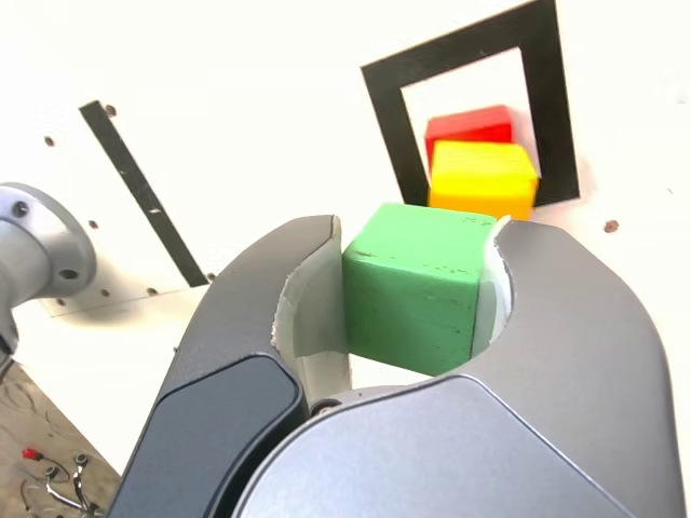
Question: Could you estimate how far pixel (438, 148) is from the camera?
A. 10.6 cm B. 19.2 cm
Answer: B

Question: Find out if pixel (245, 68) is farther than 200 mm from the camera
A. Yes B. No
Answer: A

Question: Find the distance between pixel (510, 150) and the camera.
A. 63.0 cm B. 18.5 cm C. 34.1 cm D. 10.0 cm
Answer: B

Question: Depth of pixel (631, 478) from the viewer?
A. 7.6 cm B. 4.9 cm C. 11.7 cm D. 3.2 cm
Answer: B

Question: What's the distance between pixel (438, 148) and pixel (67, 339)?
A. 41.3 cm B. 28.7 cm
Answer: A

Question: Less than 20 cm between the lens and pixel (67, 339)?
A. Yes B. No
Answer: B

